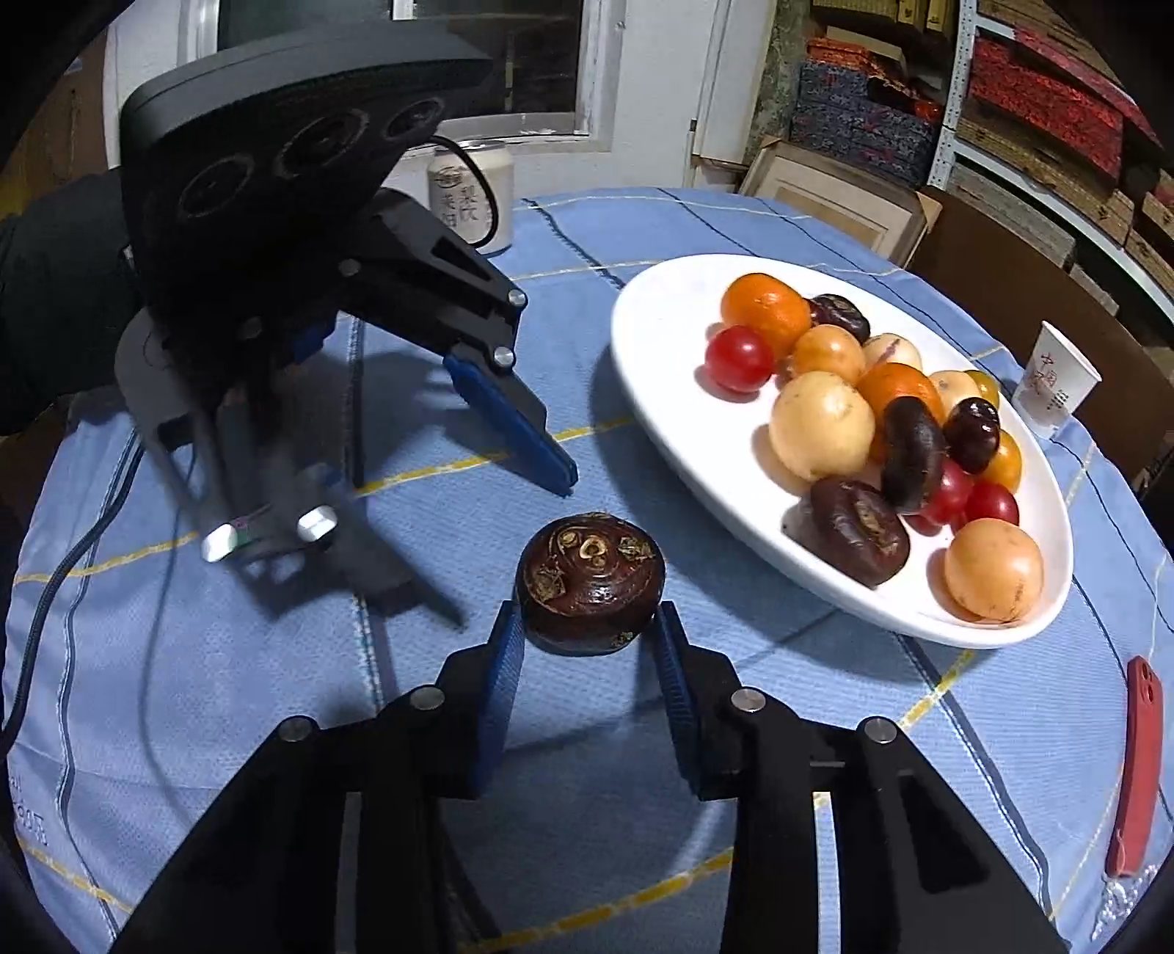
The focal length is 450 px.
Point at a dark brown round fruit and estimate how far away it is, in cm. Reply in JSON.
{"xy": [588, 584], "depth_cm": 11.6}
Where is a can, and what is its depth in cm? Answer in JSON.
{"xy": [458, 200], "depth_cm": 25.8}
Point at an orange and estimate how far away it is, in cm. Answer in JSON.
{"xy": [760, 303], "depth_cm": 19.0}
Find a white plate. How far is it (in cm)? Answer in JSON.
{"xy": [662, 316], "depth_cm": 20.5}
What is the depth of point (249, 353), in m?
0.096
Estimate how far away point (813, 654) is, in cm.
12.9
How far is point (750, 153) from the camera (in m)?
1.140
